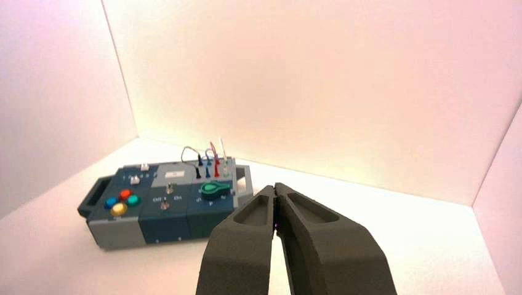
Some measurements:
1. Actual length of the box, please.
About 38.6 cm.
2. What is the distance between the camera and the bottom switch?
About 57.8 cm.
